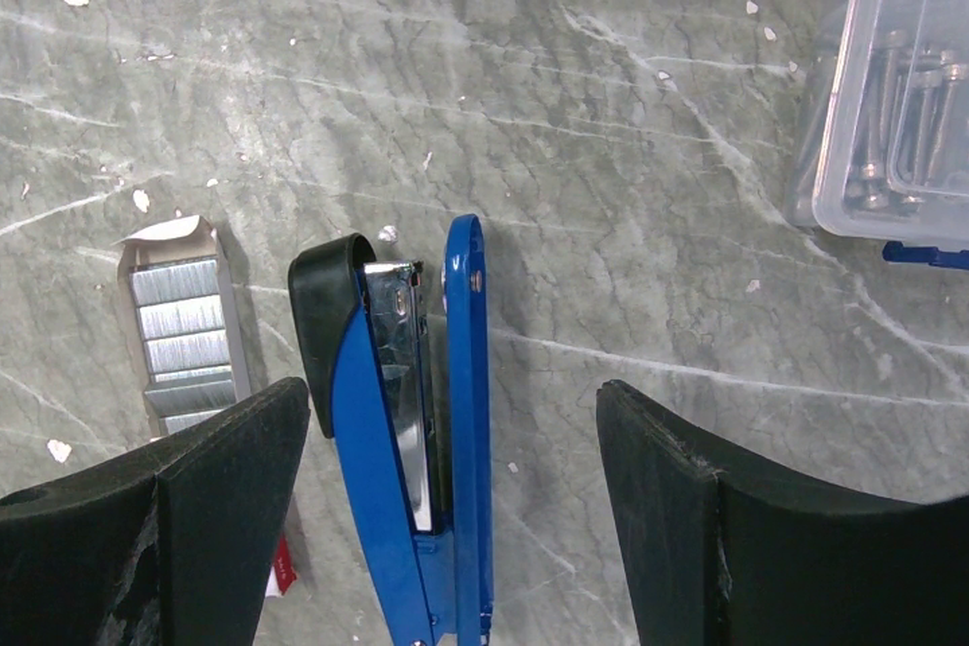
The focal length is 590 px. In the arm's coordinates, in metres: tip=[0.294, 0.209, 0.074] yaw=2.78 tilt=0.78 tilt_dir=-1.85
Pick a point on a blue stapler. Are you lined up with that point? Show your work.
Blue stapler: at (413, 463)
Where the gripper would land if lowered straight down: (463, 371)
Offset right in the picture ≈ -0.018 m
Offset up in the picture ≈ -0.035 m
Picture right, in the arm's axes = (cos(yaw), sin(yaw)) = (cos(2.78), sin(2.78)) = (-0.935, 0.354)
Picture up, in the arm's axes = (-sin(yaw), cos(yaw)) = (-0.354, -0.935)
Move = offset right · picture right + offset up · picture up = -0.018 · (-0.935, 0.354) + (-0.035) · (-0.354, -0.935) = (0.029, 0.026) m
Target = tip + move = (0.294, 0.209) + (0.029, 0.026) = (0.323, 0.235) m
Length of the move = √(0.029² + 0.026²) = 0.039 m
Lined up (within 0.02 m)? 0.039 ≥ 0.02, so no
